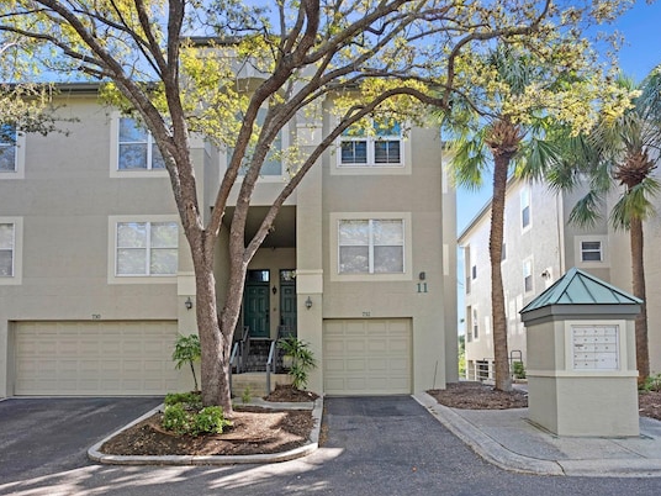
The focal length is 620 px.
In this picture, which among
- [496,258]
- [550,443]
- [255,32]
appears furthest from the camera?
[496,258]

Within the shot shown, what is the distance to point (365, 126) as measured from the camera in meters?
12.9

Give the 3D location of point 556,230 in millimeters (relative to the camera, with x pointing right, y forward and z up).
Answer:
(7297, 19970, 576)

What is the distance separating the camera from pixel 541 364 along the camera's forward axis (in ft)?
32.3

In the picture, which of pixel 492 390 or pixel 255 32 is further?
pixel 492 390

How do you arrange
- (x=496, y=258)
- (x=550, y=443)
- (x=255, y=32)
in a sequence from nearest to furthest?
(x=550, y=443)
(x=255, y=32)
(x=496, y=258)

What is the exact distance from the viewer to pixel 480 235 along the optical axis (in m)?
28.9

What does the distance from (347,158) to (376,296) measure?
11.9 feet

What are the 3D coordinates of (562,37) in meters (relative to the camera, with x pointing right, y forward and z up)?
(3.70, 9.89, 3.35)

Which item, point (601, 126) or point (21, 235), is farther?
point (21, 235)

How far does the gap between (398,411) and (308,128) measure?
24.0 ft

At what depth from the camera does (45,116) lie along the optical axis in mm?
13635

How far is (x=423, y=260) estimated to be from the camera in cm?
1548

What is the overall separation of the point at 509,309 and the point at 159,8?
1922 cm

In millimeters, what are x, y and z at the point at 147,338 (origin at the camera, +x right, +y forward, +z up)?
(-4671, 15637, -2312)

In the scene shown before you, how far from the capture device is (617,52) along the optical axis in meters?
9.78

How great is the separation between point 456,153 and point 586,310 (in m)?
7.15

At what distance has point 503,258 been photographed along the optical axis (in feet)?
86.3

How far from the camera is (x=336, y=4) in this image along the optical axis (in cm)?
1040

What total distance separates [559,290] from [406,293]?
19.9 feet

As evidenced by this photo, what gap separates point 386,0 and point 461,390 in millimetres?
9342

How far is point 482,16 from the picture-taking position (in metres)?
9.82

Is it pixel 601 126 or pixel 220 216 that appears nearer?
pixel 220 216
